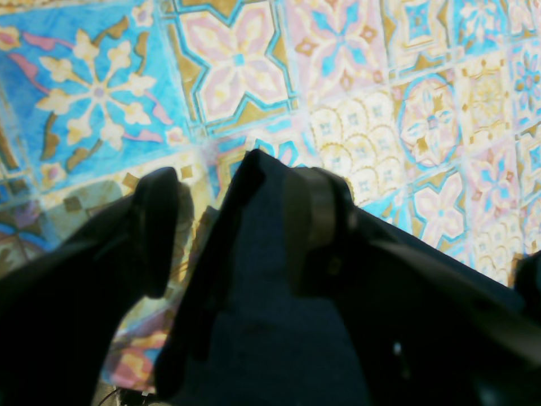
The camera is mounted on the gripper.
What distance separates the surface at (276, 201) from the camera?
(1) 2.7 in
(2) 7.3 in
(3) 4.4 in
2
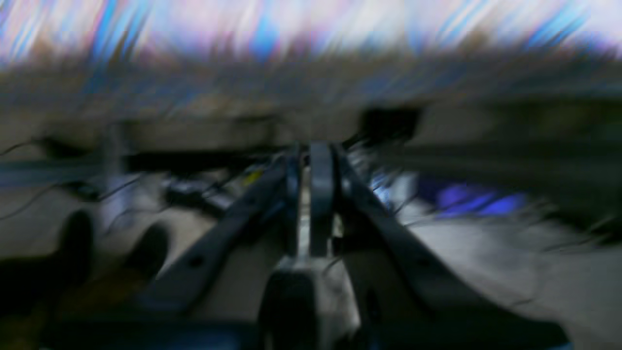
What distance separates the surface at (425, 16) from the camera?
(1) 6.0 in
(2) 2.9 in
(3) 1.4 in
1
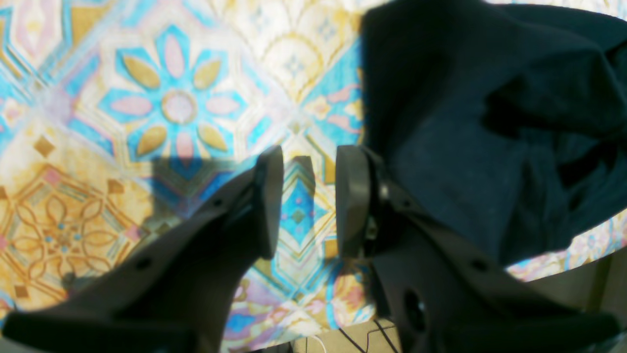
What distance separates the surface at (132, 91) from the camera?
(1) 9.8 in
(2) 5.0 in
2
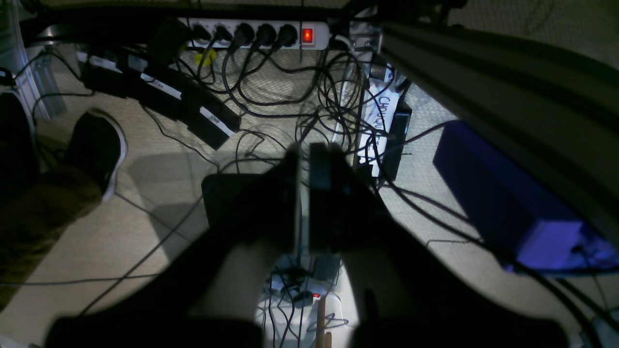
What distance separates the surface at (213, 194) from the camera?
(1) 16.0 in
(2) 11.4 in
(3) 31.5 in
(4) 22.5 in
3
